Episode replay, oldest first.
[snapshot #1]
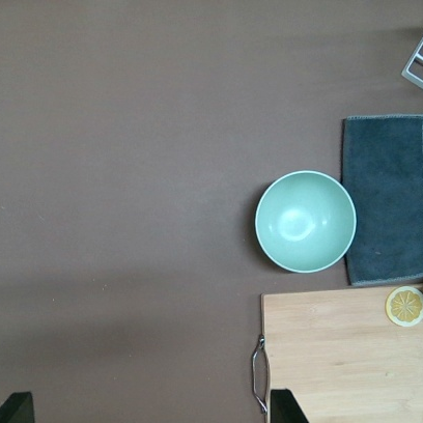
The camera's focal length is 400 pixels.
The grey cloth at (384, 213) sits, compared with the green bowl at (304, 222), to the right in the photo.
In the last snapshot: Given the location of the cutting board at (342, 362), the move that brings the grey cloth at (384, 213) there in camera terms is 6.0 cm left, 21.3 cm down and 0.2 cm forward.
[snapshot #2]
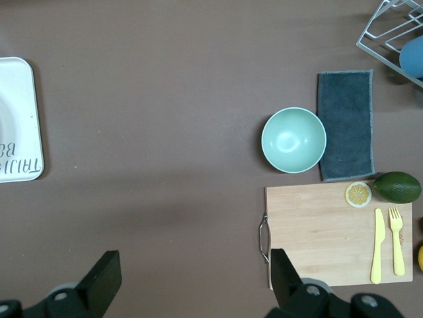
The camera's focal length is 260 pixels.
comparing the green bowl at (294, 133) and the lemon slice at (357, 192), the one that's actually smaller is the lemon slice.
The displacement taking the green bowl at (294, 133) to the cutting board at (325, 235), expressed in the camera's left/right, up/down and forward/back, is 7.5 cm right, 22.5 cm down and 1.4 cm forward.
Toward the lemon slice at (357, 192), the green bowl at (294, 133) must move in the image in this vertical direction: down.
